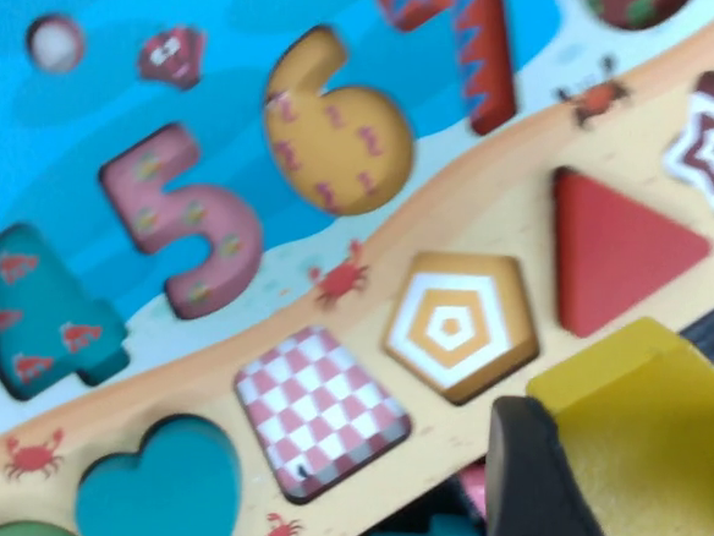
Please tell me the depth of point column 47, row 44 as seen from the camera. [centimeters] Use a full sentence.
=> The camera sees point column 47, row 44 at a depth of 16.6 centimeters.
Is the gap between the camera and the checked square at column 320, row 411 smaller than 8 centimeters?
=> no
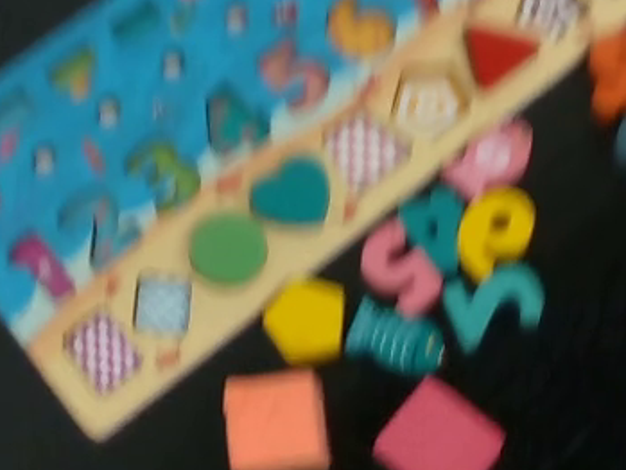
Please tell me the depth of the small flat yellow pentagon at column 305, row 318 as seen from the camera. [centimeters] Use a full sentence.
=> The camera sees the small flat yellow pentagon at column 305, row 318 at a depth of 47.2 centimeters.
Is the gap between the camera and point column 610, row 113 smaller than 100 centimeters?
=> yes
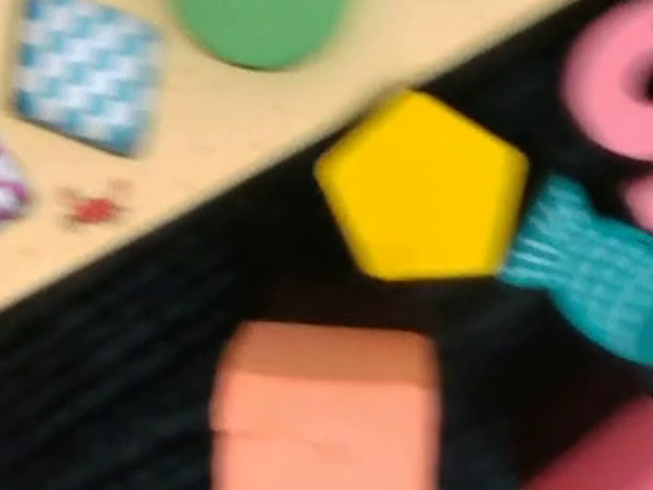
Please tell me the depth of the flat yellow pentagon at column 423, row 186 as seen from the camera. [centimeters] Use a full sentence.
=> The camera sees the flat yellow pentagon at column 423, row 186 at a depth of 22.0 centimeters.
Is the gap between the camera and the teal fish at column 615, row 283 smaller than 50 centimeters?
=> yes
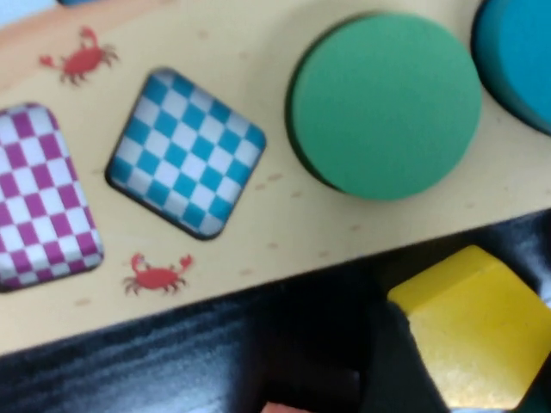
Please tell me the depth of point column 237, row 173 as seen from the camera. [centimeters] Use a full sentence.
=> The camera sees point column 237, row 173 at a depth of 11.1 centimeters.
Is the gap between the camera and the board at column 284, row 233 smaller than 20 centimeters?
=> yes
